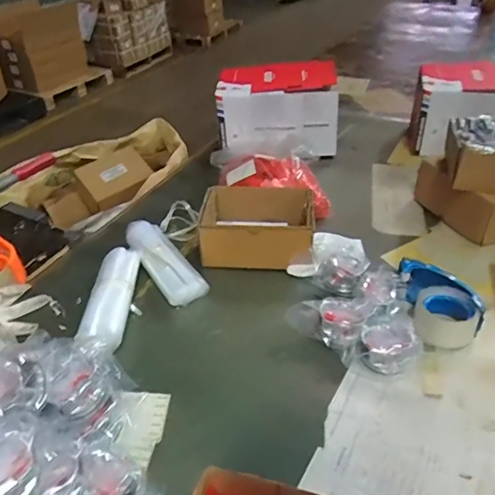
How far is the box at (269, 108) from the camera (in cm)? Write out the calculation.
Edges: (215, 106), (338, 106)
Physical size ≈ 30.0 cm
Size in pixels = 338 - 215 = 123 px
Focal length ≈ 470 px
Depth = focal length * physical size / size in pixels = 470 * 30.0 / 123 = 114.6 cm
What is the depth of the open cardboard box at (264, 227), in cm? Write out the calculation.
Edges: (198, 227), (315, 227)
Physical size ≈ 21.8 cm
Size in pixels = 315 - 198 = 117 px
Depth = focal length * physical size / size in pixels = 470 * 21.8 / 117 = 87.6 cm
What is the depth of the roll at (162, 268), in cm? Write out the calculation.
Edges: (136, 220), (193, 300)
Physical size ≈ 17.7 cm
Size in pixels = sqrt((193 - 136)^2 + (300 - 220)^2) = 98 px
Depth = focal length * physical size / size in pixels = 470 * 17.7 / 98 = 84.9 cm
